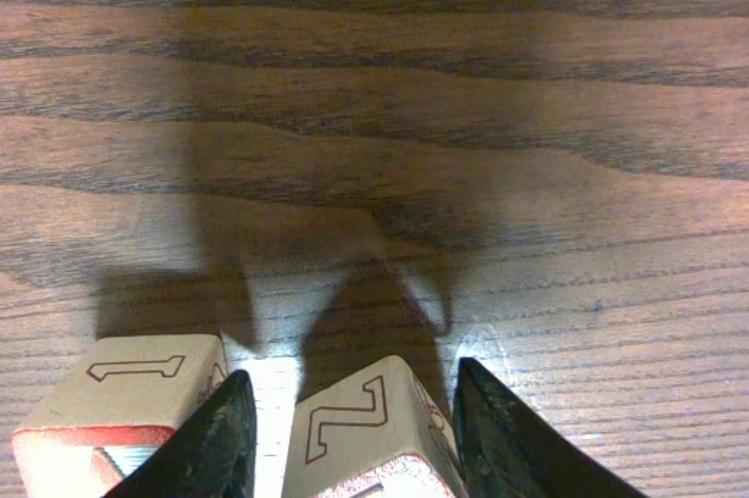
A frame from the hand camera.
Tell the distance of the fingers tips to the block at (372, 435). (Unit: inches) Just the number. 0.4
